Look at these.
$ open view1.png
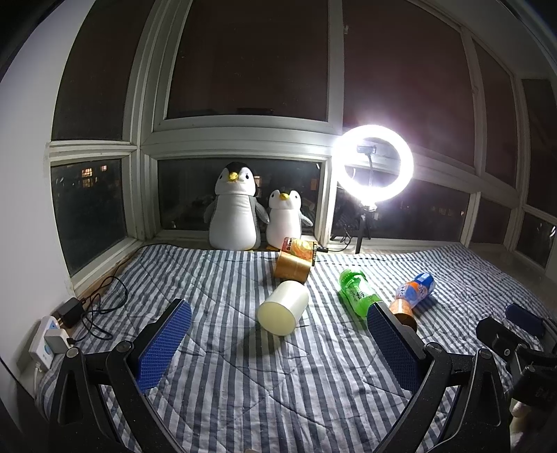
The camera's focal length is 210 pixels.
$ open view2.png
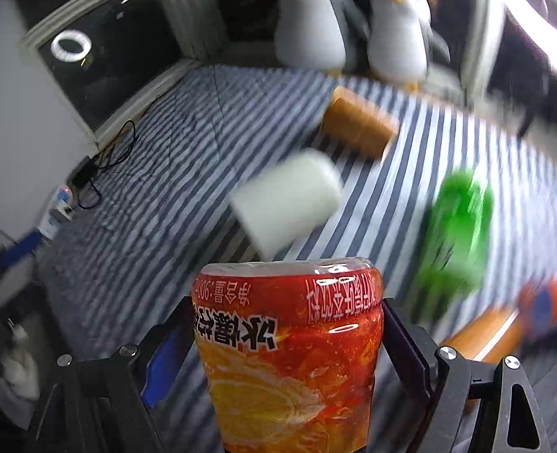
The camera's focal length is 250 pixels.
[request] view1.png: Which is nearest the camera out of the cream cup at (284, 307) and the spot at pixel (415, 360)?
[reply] Of the cream cup at (284, 307) and the spot at pixel (415, 360), the camera is closer to the spot at pixel (415, 360).
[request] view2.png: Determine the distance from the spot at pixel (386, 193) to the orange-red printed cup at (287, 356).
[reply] The straight-line distance between the spot at pixel (386, 193) and the orange-red printed cup at (287, 356) is 9.5 inches.
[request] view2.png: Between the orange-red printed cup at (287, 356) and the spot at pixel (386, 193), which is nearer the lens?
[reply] The nearer to the camera, of the spot at pixel (386, 193) and the orange-red printed cup at (287, 356), is the orange-red printed cup at (287, 356).
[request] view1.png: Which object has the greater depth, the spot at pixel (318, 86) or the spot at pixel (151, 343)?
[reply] Looking at the spot at pixel (318, 86) and the spot at pixel (151, 343), the one further back is the spot at pixel (318, 86).
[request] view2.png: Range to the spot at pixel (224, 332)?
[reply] The camera is separated from the spot at pixel (224, 332) by 3.2 inches.
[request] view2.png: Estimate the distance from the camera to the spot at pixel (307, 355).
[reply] Along the camera's viewing axis, the spot at pixel (307, 355) is 3.0 inches out.
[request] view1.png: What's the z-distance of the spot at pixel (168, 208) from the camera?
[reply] From where the picture was taken, the spot at pixel (168, 208) is about 30.9 inches away.
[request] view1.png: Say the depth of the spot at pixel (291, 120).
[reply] The estimated depth of the spot at pixel (291, 120) from the camera is 25.4 inches.
